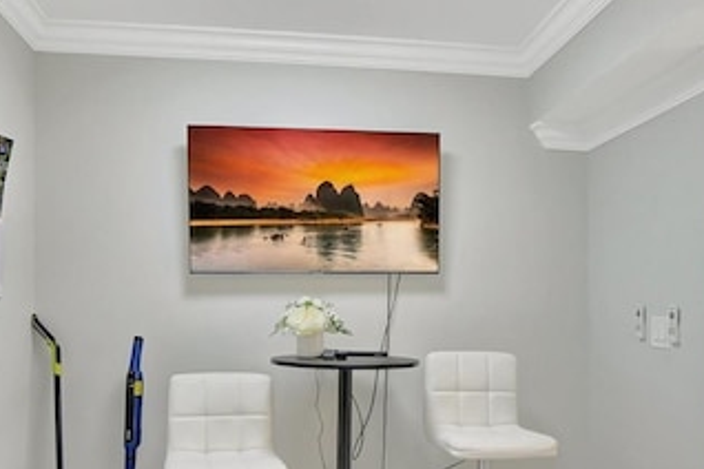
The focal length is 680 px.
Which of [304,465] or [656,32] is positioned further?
[304,465]

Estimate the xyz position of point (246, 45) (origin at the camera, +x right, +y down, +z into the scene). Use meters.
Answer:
(-0.49, -0.87, 3.25)

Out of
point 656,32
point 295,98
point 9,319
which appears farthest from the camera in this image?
point 295,98

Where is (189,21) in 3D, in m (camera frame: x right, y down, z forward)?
(-0.71, -0.93, 3.09)

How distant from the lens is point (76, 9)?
117 inches

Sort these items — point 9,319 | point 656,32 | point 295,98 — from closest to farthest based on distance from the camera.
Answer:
1. point 656,32
2. point 9,319
3. point 295,98

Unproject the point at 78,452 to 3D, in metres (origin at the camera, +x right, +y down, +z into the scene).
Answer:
(-1.23, 0.99, 3.04)

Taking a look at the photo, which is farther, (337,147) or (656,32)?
(337,147)

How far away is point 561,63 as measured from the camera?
3105 millimetres

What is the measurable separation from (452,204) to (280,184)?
86 cm

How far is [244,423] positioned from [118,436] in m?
0.64

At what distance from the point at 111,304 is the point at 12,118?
886mm

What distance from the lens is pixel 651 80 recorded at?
2.77 meters

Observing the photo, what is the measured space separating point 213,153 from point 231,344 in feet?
2.92

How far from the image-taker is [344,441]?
2699mm

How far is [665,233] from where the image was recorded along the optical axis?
275 centimetres

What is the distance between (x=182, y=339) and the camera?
3165mm

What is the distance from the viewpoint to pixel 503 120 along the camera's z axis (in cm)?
346

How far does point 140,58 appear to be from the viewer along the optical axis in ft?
10.7

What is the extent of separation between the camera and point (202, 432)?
284 cm

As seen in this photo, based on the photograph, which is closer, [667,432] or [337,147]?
[667,432]

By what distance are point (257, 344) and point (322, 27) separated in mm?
1485

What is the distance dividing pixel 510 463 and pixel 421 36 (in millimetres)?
2101
